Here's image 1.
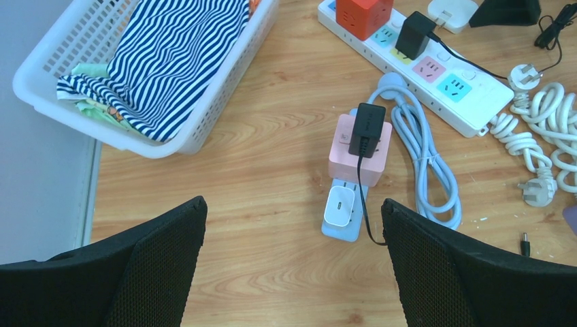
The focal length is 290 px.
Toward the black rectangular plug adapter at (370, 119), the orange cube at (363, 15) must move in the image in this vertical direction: down.
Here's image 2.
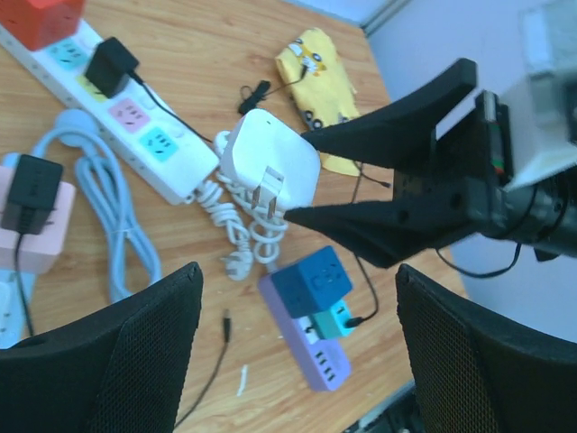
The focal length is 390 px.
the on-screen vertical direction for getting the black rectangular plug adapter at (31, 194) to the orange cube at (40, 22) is up
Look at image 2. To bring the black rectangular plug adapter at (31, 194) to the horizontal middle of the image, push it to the right.
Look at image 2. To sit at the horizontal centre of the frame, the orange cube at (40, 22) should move right.
